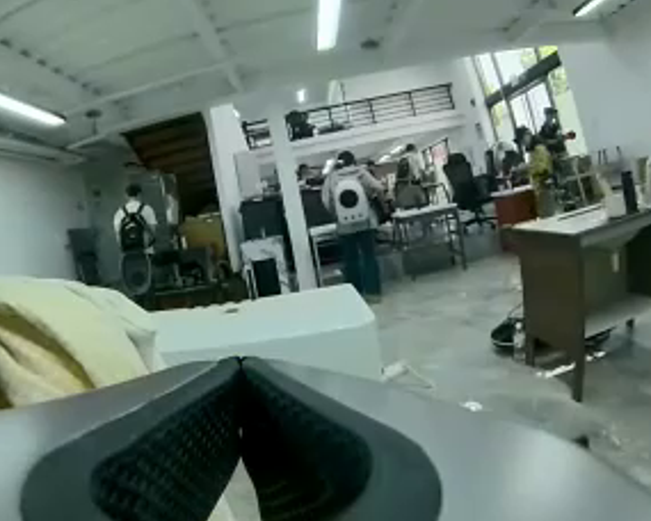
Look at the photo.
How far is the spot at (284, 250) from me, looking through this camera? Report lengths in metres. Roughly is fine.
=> Approx. 4.1 m.
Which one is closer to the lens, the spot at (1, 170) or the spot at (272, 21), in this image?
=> The spot at (272, 21).
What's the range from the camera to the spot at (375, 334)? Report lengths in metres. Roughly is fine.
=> Approx. 1.4 m.
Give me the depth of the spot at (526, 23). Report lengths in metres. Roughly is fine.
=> Approx. 3.5 m.
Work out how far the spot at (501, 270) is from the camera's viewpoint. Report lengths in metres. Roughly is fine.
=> Approx. 3.6 m.
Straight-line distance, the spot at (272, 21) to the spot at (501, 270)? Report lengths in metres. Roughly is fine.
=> Approx. 3.4 m.
